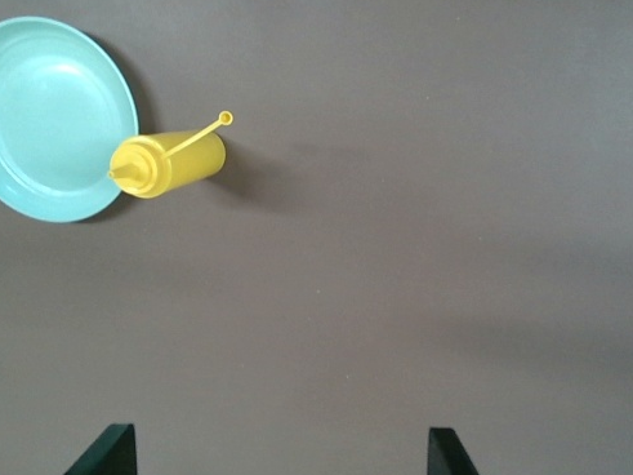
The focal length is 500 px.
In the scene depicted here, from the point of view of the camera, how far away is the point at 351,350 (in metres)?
0.547

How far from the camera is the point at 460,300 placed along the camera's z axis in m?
0.516

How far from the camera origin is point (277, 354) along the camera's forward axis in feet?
1.837

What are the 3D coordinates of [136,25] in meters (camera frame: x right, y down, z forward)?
(-0.176, -0.207, 0.493)

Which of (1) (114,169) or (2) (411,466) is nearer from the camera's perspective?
(1) (114,169)

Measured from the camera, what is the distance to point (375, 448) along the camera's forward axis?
0.574 meters

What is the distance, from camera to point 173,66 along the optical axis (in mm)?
498

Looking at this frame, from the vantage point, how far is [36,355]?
0.606m

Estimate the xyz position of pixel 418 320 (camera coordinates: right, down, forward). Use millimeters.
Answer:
(109, 89, 528)

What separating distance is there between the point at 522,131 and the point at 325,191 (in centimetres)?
19.6

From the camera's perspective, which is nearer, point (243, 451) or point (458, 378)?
point (458, 378)

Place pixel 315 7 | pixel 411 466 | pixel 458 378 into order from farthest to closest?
pixel 411 466
pixel 458 378
pixel 315 7

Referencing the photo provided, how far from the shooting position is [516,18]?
1.467 ft

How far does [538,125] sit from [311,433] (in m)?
0.413

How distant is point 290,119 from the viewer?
0.494 m

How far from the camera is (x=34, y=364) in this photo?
0.610 meters

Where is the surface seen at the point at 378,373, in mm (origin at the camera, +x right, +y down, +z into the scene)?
(69, 152, 549)

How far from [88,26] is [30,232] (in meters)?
0.236

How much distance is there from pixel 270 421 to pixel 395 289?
22.3cm

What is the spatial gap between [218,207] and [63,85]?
7.77 inches

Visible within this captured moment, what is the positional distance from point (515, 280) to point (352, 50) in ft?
0.910

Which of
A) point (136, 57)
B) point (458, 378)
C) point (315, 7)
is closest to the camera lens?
point (315, 7)

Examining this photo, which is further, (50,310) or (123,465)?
(50,310)
